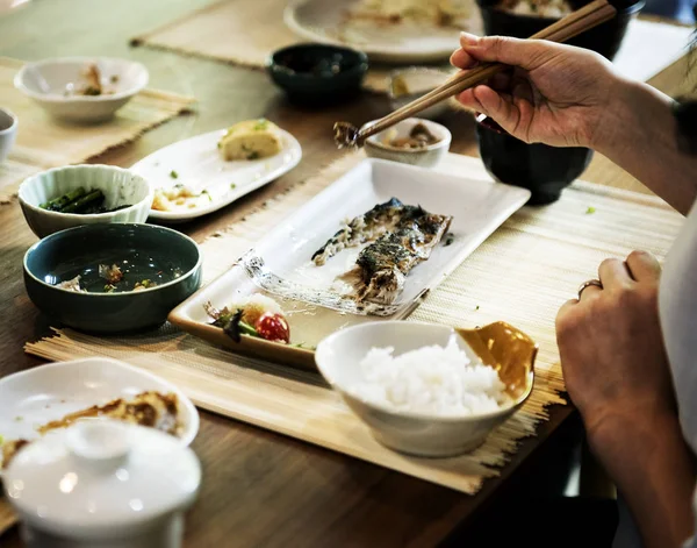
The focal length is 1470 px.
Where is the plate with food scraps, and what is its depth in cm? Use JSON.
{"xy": [350, 257], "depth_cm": 99.6}
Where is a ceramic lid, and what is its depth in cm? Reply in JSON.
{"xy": [101, 478], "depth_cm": 67.1}
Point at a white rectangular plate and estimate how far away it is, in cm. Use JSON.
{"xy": [330, 215], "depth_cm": 105.4}
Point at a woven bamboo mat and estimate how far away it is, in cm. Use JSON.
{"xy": [462, 298], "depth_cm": 95.6}
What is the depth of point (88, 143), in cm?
117.6
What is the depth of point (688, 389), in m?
0.763
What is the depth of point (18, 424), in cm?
79.6
